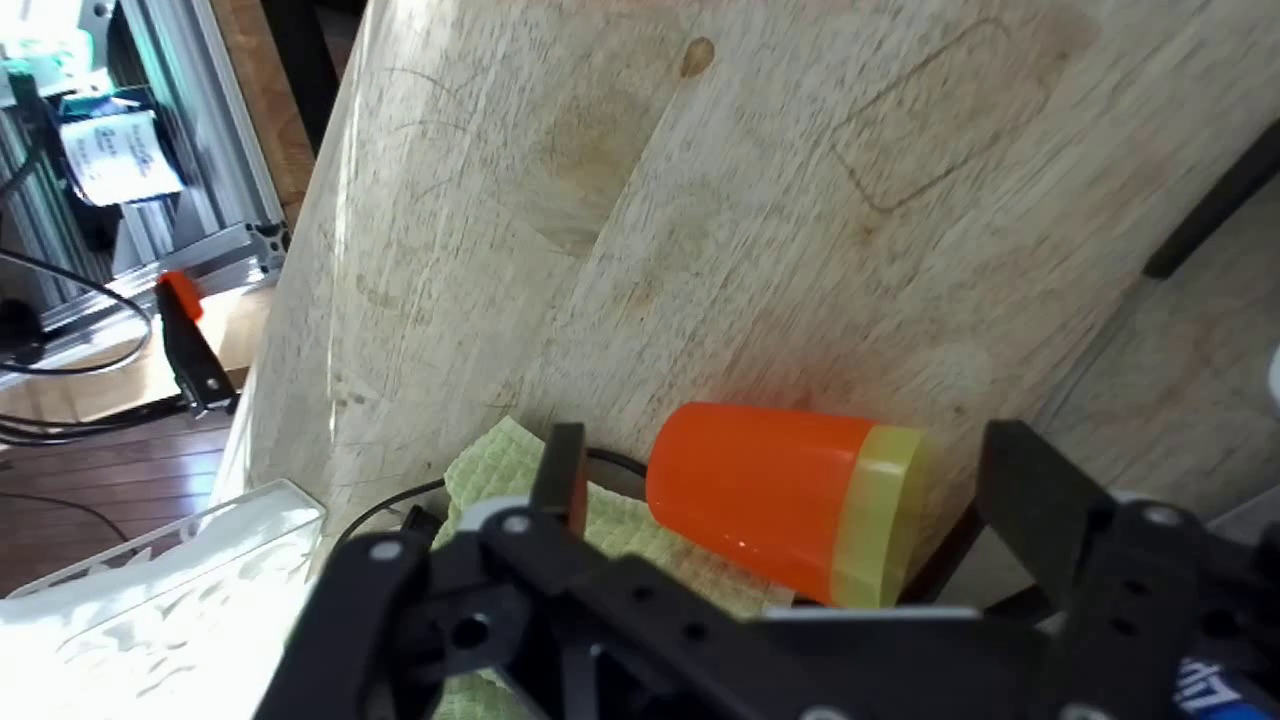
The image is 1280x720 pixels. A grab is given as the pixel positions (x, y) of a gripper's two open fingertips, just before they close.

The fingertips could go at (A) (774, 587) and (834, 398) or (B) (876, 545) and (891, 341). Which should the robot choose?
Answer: A

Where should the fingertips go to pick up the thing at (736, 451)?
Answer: [[780, 593], [821, 390]]

